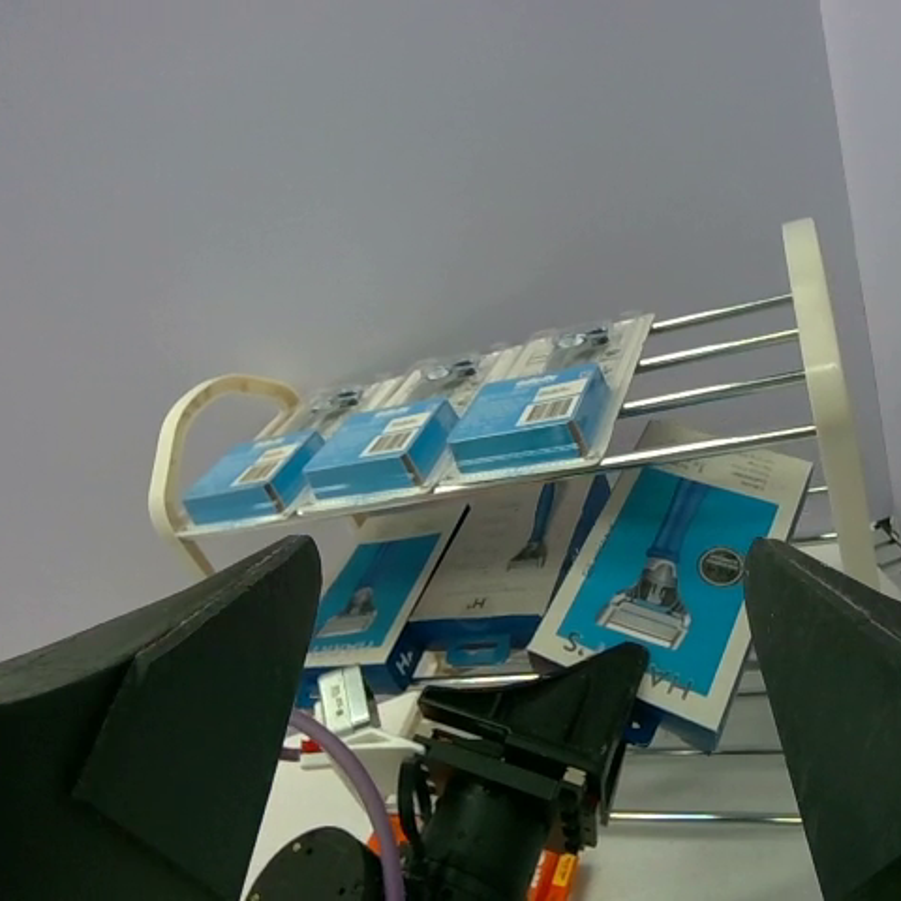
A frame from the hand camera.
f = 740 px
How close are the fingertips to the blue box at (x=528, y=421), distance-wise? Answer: 10.4 in
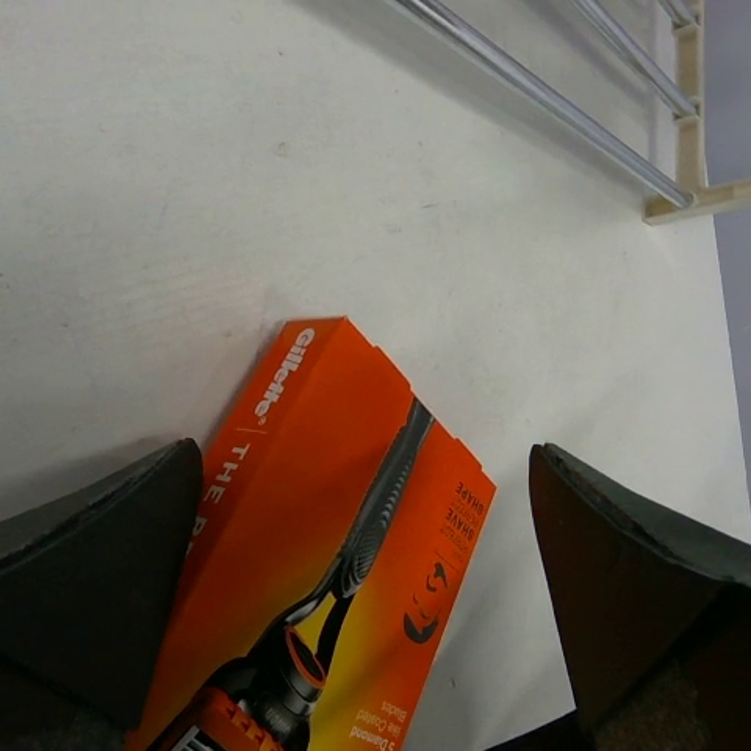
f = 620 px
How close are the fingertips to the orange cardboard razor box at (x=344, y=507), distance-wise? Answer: 1.0 in
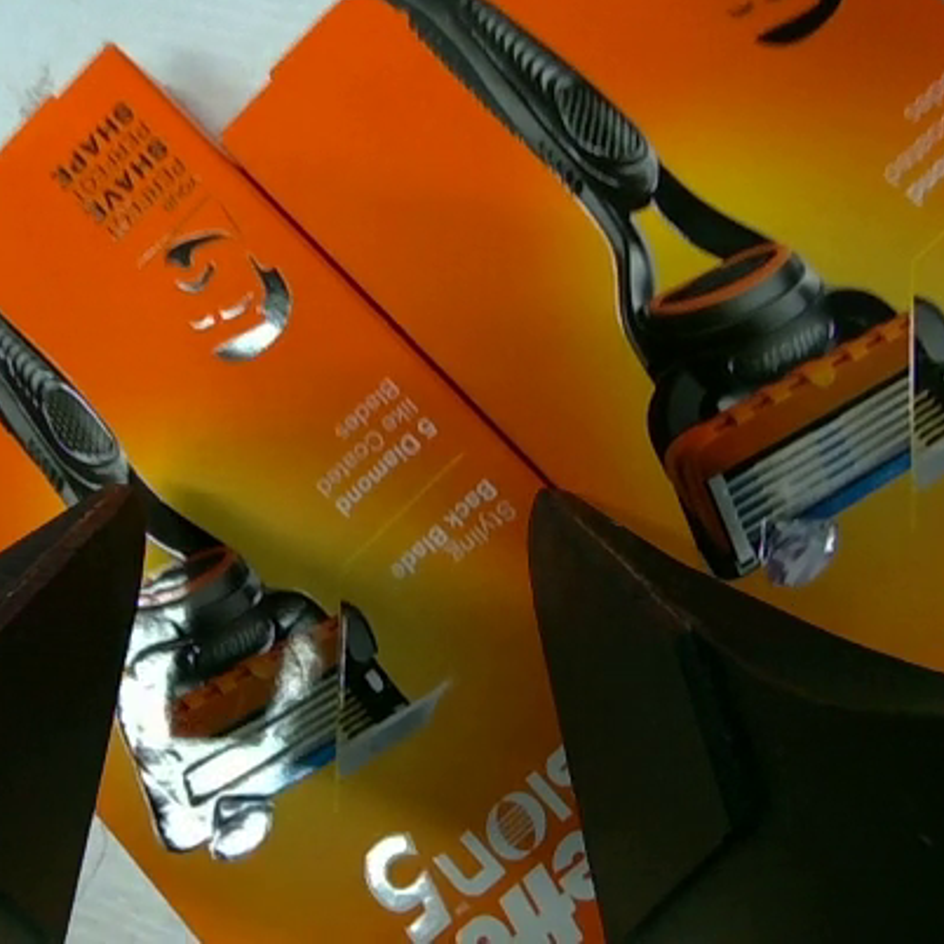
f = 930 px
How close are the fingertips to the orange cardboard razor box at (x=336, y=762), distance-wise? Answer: 1.9 in
